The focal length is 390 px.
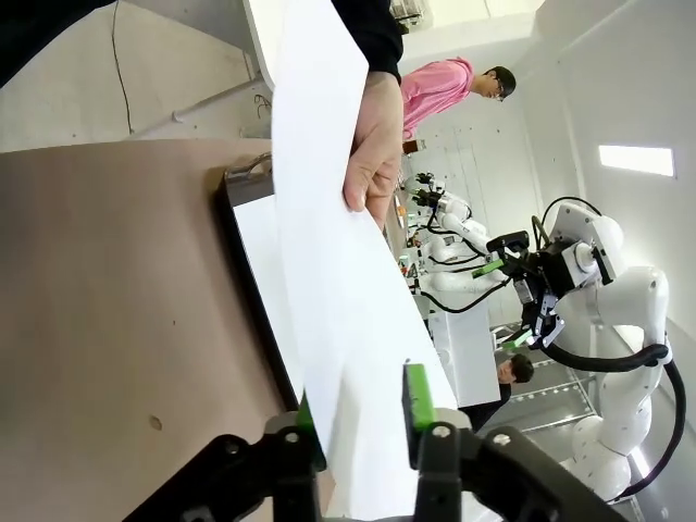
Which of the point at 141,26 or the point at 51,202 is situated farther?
the point at 141,26

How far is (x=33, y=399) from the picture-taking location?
183 mm

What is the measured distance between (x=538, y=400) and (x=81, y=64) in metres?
5.35

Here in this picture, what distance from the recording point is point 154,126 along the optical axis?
5.052 ft

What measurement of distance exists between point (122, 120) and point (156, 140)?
52.57 inches

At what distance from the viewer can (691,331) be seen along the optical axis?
192.1cm

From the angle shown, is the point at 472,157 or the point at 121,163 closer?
the point at 121,163

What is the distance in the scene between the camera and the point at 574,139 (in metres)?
3.08

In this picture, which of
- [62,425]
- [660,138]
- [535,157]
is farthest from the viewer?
[535,157]

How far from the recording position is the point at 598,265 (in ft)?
1.36

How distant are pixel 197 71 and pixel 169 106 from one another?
0.44 m

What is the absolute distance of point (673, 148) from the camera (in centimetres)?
172.4

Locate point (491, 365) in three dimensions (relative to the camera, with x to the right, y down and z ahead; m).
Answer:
(0.833, 0.525, 2.254)

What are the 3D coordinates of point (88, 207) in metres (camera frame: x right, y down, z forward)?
(-0.214, -0.059, 0.262)

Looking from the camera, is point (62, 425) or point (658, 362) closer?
point (62, 425)

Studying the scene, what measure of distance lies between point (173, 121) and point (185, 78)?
0.34 m

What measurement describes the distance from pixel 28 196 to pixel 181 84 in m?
1.97

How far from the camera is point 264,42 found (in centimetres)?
73.2

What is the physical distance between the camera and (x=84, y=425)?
0.22 m

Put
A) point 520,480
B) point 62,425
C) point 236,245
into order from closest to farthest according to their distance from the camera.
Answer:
point 520,480 < point 62,425 < point 236,245

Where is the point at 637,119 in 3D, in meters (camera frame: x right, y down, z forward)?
(1.921, -1.091, 2.008)

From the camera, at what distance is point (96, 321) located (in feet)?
0.84
